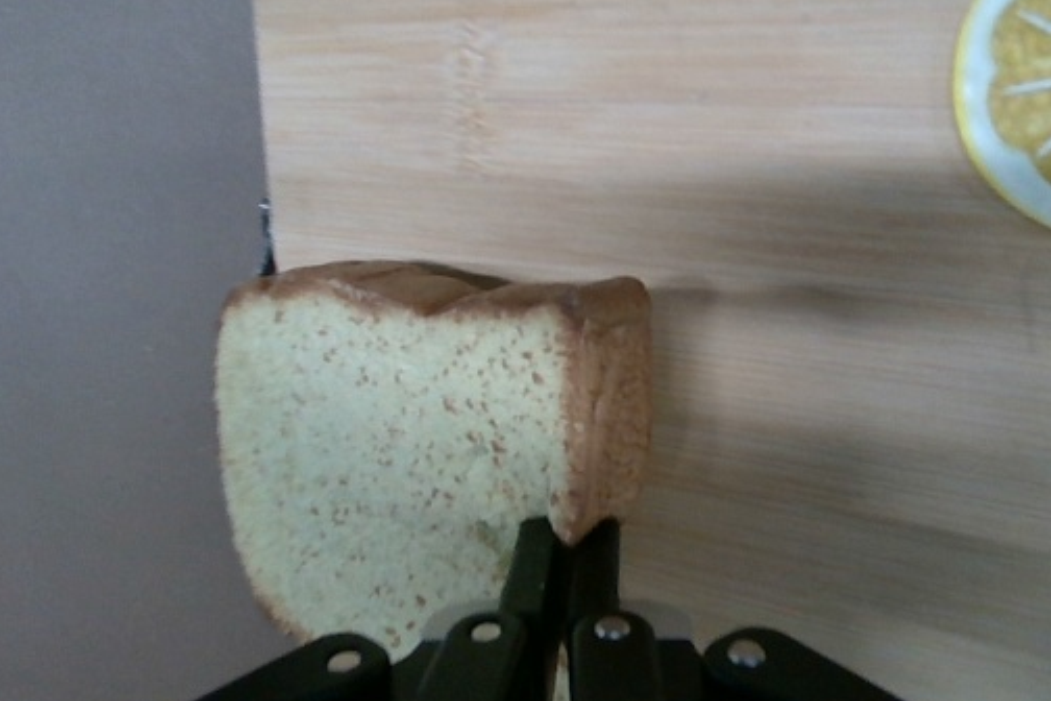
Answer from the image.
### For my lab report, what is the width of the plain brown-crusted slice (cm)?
7.2cm.

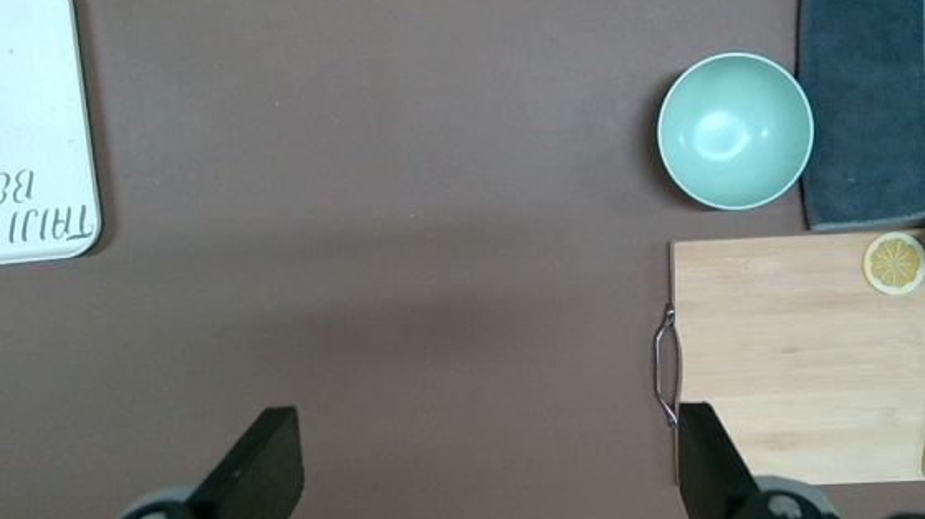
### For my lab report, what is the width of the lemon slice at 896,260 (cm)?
5.8cm.

